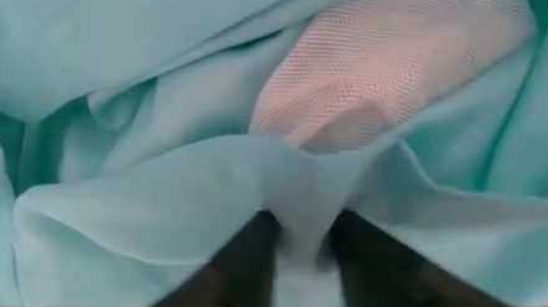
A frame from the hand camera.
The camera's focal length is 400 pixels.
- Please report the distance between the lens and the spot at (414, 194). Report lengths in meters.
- The spot at (414, 194) sits 0.111 m from the camera.
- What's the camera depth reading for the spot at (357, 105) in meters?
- The distance from the camera to the spot at (357, 105) is 0.110 m.
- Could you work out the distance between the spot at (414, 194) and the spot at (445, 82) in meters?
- distance from the spot at (414, 194) to the spot at (445, 82) is roughly 0.032 m
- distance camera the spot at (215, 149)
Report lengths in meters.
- Relative to the camera, the spot at (215, 149) sits at a depth of 0.105 m.
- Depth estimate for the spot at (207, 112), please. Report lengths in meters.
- The spot at (207, 112) is at a depth of 0.114 m.
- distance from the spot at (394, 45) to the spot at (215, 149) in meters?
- The direct distance between the spot at (394, 45) and the spot at (215, 149) works out to 0.055 m.
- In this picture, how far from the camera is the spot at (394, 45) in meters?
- The camera sees the spot at (394, 45) at a depth of 0.108 m.
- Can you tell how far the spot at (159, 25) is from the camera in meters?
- The range from the camera to the spot at (159, 25) is 0.104 m.
